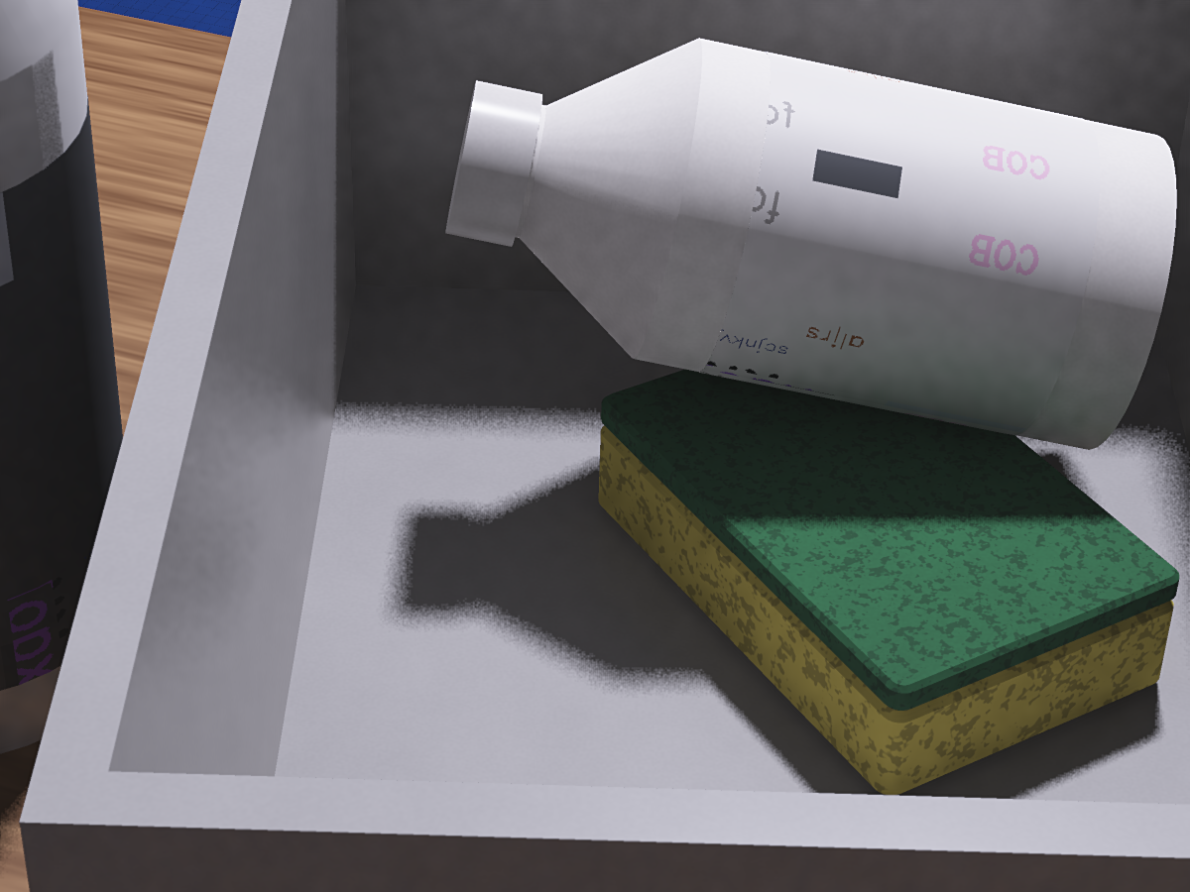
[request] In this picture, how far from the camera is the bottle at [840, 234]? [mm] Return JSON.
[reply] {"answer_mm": 490}
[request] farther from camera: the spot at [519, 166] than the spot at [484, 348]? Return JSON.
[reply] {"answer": false}
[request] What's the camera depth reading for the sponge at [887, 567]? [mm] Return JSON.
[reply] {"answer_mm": 490}
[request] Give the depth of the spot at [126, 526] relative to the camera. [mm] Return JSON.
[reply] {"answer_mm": 352}
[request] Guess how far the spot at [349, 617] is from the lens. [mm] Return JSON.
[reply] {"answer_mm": 517}
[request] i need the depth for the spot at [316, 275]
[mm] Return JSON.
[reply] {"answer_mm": 527}
